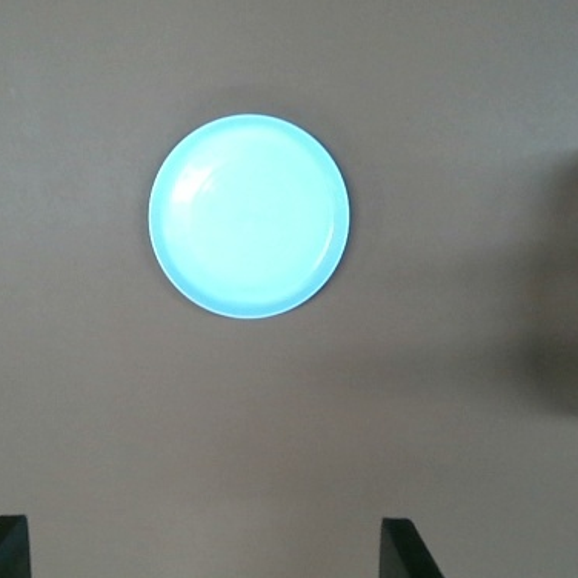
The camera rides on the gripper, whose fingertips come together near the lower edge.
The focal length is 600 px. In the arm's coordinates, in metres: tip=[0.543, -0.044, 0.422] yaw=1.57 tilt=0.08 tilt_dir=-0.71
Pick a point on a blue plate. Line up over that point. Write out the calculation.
Blue plate: pixel (248, 211)
Going straight down, the gripper lands at: (255, 323)
Error right in the picture: about -0.005 m
Error up in the picture: about 0.108 m
Picture right, in the arm's axes = (cos(yaw), sin(yaw)) = (cos(1.57), sin(1.57)) = (0.001, 1.000)
Picture up, in the arm's axes = (-sin(yaw), cos(yaw)) = (-1.000, 0.001)
Move = error right * picture right + error up * picture up = -0.005 * (0.001, 1.000) + 0.108 * (-1.000, 0.001) = (-0.108, -0.005) m
Goal = tip + move = (0.543, -0.044) + (-0.108, -0.005) = (0.435, -0.049) m
Length of the move = sqrt((-0.108)^2 + (-0.005)^2) = 0.108 m
Lined up already (within 0.02 m)? 0.108 >= 0.02, so no
